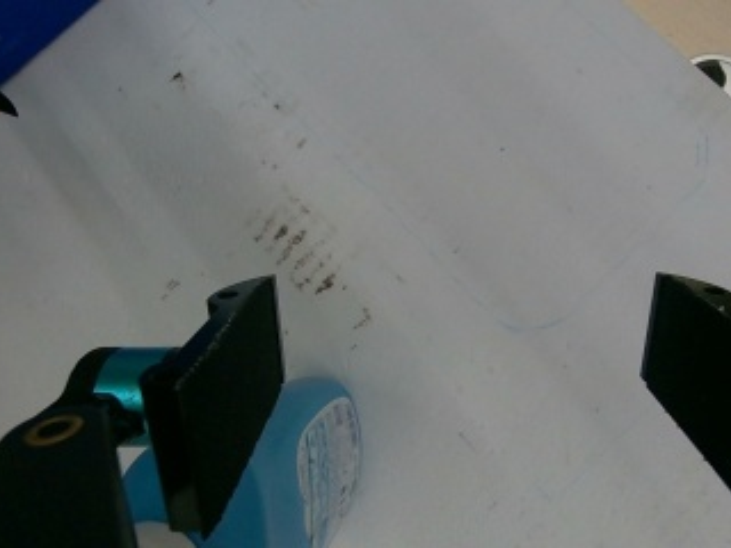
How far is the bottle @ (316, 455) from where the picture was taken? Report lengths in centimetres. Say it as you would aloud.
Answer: twenty-two centimetres
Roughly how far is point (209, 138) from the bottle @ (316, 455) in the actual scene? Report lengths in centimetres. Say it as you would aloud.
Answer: twenty-three centimetres
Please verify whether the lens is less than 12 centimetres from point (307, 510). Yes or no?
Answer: no
